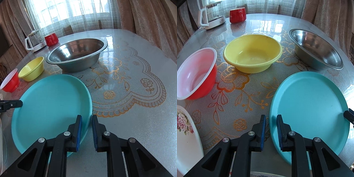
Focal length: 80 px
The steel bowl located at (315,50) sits twenty-three centimetres from the camera.
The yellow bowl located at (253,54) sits nineteen centimetres from the camera.
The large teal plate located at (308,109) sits fourteen centimetres from the camera.
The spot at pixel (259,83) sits sixteen centimetres from the camera.
